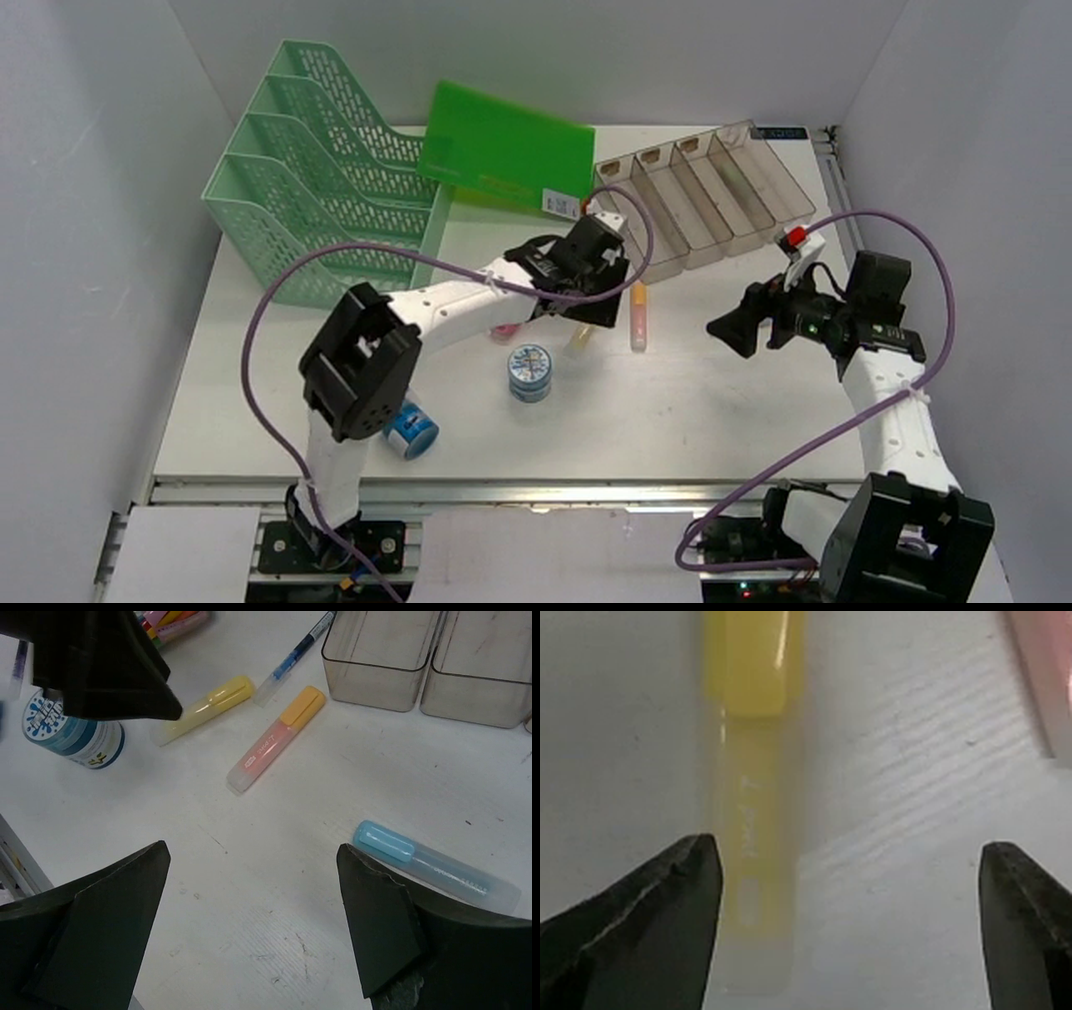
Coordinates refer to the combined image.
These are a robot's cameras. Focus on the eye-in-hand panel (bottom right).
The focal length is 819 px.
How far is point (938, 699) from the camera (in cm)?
20.8
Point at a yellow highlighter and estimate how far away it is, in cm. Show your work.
Position in the image: (748, 738)
Edge pixels: (705, 754), (796, 754)
Apparent size = 796 - 705 = 91 px
Physical size ~ 2.2 cm
Depth = focal length * physical size / apparent size = 819 * 2.2 / 91 = 19.8 cm
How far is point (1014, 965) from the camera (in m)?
0.11
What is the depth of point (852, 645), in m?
0.20
